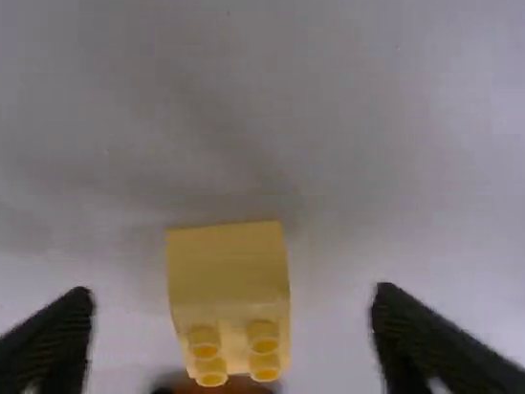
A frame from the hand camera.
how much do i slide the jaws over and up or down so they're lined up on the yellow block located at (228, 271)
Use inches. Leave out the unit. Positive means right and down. (-0.1, -0.3)
